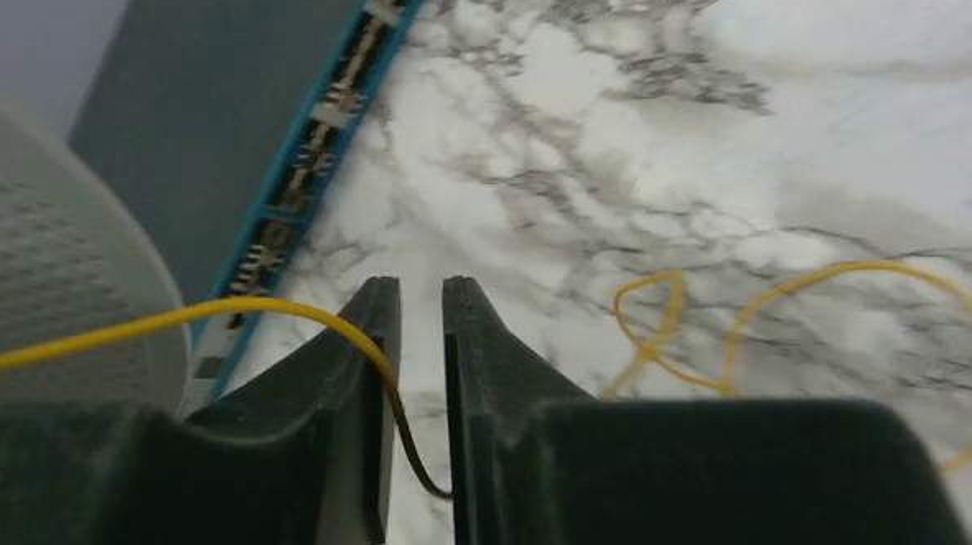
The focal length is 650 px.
Seen from the camera, does reaching the marble located at [687, 55] from its right put the hand between the white perforated spool located at [33, 257] and the marble located at [687, 55]? no
To make the marble located at [687, 55] bump the white perforated spool located at [33, 257] by a sideways shove, should the shove go leftward or rightward, as the camera sees it? leftward
Raising the minimum range of a depth filter until one of the marble located at [687, 55] or the white perforated spool located at [33, 257] is dropped, which goes first? the white perforated spool
Sorting the marble located at [687, 55] and the white perforated spool located at [33, 257] by pixel row counted from the top, smallest first, which ends up first in the list: the white perforated spool located at [33, 257] or the marble located at [687, 55]? the marble
First claim: the white perforated spool located at [33, 257] is closer to the camera than the marble located at [687, 55]. Second claim: the marble located at [687, 55] is closer to the camera than the white perforated spool located at [33, 257]. Which should be accepted, the second claim or the first claim? the first claim
